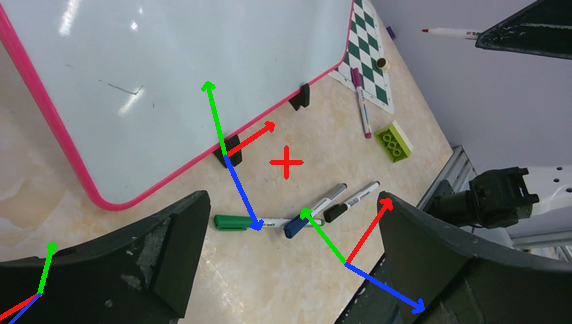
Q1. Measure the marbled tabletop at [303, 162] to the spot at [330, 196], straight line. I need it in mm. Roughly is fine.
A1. ~56 mm

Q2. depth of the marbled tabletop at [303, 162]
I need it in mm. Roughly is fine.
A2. ~382 mm

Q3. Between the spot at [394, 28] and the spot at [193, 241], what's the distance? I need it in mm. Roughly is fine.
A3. ~835 mm

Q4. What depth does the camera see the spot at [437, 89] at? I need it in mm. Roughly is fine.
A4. ~777 mm

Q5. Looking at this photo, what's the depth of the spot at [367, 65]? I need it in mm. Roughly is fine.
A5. ~597 mm

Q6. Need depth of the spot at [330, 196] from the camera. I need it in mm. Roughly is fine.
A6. ~374 mm

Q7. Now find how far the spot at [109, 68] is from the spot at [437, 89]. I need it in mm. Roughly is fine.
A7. ~798 mm

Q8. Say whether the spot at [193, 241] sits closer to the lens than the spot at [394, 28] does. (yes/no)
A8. Yes

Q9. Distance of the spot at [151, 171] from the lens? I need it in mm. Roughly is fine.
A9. ~223 mm

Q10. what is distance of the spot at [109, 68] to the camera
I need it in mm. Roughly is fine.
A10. ~171 mm

